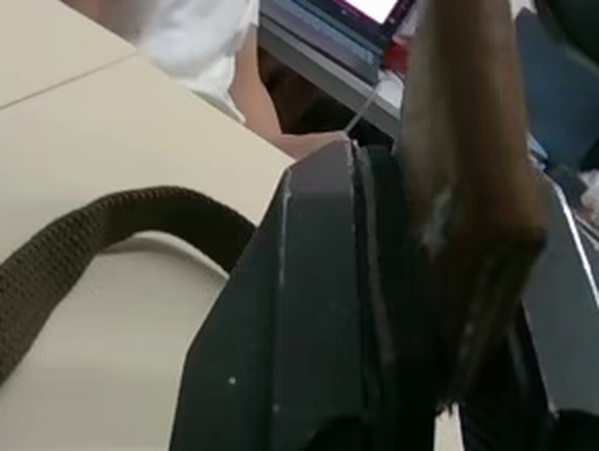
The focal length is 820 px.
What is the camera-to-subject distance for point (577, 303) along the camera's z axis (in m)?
0.067

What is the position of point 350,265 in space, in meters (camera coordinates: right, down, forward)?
(0.004, 0.003, 0.070)

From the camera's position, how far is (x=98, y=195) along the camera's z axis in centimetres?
42.3

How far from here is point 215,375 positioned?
0.067 m

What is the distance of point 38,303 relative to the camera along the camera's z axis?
0.986 feet

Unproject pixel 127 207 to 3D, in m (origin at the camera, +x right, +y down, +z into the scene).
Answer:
(-0.074, -0.008, 0.359)

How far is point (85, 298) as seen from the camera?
331 mm

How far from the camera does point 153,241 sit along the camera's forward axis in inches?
15.45

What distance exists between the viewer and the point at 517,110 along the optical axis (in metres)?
0.062

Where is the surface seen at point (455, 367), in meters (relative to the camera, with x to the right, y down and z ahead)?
(0.013, 0.011, 0.066)

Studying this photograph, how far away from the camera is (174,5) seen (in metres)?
1.015

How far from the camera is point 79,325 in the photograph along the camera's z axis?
0.315 meters
